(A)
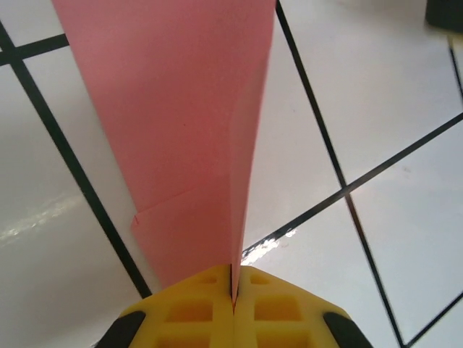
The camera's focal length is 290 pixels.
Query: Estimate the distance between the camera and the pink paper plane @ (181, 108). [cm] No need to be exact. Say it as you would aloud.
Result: eleven centimetres
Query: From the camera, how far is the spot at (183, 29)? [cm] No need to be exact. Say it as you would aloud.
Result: eleven centimetres
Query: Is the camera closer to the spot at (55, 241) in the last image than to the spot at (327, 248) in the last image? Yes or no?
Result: yes
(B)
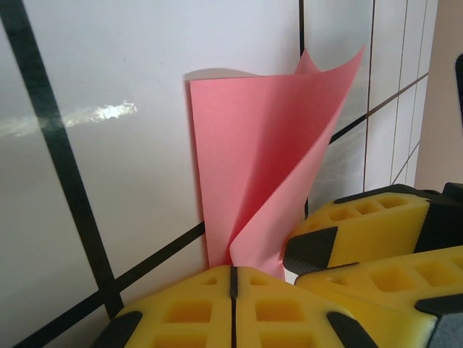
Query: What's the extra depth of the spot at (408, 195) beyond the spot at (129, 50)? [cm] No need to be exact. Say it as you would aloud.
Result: seven centimetres
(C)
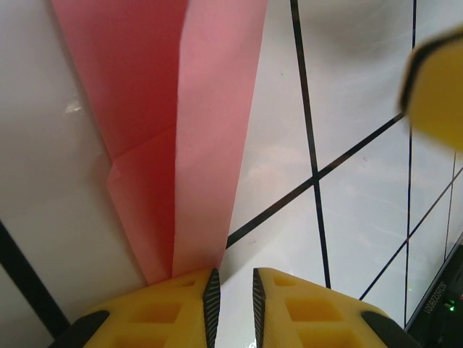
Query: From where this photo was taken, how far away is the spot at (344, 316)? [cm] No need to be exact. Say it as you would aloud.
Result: six centimetres
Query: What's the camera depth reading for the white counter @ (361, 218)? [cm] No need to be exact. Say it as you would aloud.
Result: sixteen centimetres
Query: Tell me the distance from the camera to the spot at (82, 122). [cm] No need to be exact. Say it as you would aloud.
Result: six centimetres
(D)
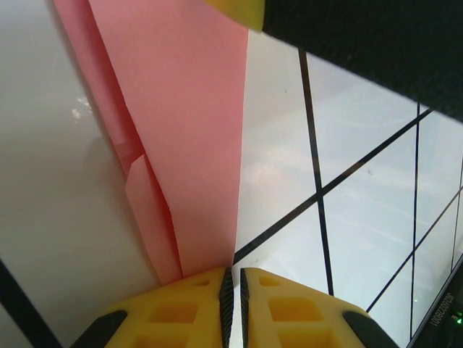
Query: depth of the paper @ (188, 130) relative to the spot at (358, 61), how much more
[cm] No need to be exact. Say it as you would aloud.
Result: four centimetres
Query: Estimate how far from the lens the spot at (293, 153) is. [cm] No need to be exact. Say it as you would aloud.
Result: ten centimetres
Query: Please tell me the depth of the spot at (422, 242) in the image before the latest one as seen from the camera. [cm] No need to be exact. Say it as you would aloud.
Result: twenty-four centimetres
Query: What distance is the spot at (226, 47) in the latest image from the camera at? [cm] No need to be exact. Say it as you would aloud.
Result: eight centimetres
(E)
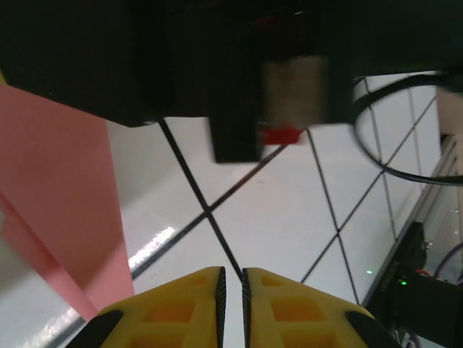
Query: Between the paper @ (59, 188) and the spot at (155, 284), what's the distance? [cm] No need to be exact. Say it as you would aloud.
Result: six centimetres
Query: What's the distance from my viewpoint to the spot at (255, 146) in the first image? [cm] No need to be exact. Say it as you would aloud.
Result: twelve centimetres
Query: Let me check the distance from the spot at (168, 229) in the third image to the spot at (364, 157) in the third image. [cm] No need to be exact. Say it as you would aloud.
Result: eleven centimetres
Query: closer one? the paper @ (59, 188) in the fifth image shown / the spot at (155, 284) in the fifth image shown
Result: the paper @ (59, 188) in the fifth image shown
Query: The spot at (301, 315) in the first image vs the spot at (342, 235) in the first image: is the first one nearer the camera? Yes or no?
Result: yes
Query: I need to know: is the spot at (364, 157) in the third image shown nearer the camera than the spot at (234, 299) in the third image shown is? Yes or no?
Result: no
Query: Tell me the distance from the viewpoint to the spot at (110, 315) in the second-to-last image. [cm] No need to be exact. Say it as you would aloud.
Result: six centimetres
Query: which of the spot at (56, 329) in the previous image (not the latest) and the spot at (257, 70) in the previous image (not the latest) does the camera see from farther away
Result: the spot at (257, 70) in the previous image (not the latest)
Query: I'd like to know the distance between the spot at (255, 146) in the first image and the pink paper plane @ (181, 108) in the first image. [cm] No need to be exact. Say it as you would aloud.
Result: three centimetres
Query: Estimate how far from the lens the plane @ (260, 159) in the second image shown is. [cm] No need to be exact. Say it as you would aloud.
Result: ten centimetres
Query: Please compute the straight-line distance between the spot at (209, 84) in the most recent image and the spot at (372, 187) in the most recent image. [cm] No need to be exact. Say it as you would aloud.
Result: twenty-eight centimetres
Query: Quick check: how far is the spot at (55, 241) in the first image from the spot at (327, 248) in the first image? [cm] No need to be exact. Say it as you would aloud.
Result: eleven centimetres
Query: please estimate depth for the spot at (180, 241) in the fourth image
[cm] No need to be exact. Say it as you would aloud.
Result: eight centimetres
